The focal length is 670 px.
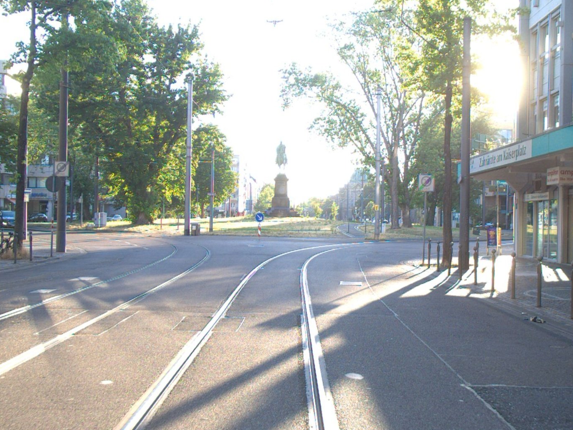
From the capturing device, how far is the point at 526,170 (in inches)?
934

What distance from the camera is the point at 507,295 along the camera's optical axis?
14.5 meters

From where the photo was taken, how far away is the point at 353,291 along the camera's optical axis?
49.0 ft

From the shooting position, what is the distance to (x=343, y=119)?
195 feet

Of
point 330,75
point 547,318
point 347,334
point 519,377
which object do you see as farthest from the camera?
point 330,75

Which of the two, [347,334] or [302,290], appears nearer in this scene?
[347,334]

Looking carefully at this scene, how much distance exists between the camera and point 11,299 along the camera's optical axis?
12609mm

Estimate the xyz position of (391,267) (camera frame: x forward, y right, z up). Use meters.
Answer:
(22.50, 3.52, -1.67)

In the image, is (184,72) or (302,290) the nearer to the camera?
(302,290)

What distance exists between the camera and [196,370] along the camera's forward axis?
6.93 m

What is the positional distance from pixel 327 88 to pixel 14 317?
173ft

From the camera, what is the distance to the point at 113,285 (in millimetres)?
15075

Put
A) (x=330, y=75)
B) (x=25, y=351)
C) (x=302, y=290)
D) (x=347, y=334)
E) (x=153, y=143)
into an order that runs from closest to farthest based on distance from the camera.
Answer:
1. (x=25, y=351)
2. (x=347, y=334)
3. (x=302, y=290)
4. (x=330, y=75)
5. (x=153, y=143)

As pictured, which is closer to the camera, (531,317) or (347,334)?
(347,334)

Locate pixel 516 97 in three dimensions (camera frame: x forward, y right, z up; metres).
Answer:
(28.56, 9.90, 4.82)

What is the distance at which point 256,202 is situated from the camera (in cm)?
4526

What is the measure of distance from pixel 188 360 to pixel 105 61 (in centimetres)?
2027

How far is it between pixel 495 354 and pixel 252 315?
4213mm

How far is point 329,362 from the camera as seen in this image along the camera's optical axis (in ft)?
23.9

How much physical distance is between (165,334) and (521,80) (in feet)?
77.7

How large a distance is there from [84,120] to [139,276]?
44.5 meters

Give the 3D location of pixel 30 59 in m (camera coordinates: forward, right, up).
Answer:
(23.95, -8.91, 5.15)

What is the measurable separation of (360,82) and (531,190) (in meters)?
39.1
